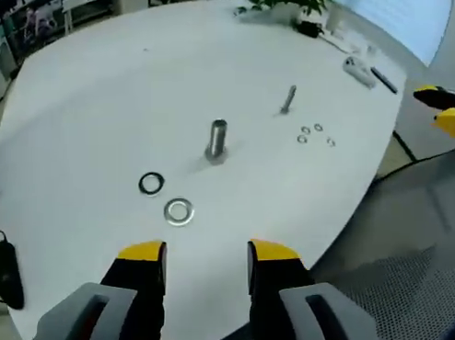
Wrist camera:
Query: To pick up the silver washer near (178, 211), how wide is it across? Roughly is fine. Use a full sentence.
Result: The breadth of the silver washer near (178, 211) is about 4 cm.
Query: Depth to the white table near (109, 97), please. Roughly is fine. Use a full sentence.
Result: The white table near (109, 97) appears at a camera distance of 36 cm.
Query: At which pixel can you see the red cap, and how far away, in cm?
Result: I don't see any red cap in this image.
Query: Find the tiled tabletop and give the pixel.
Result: I don't see any tiled tabletop in this image.
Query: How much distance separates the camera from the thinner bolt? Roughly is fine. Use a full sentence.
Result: The thinner bolt lies at roughly 32 cm from the camera.
